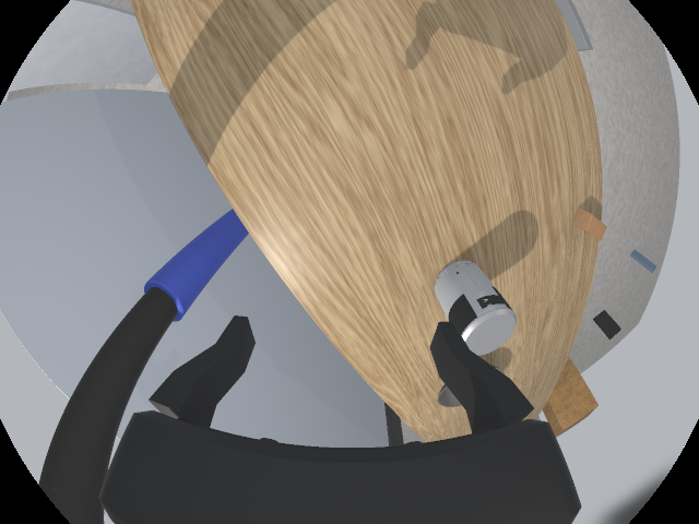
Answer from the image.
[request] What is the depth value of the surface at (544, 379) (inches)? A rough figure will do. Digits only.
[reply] 21
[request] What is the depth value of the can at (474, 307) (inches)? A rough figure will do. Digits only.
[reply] 9
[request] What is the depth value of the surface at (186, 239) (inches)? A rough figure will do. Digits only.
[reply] 20
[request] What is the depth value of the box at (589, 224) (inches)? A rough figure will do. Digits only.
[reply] 9
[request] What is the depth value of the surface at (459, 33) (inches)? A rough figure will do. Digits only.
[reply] 6
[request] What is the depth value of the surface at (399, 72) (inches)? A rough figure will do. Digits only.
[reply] 7
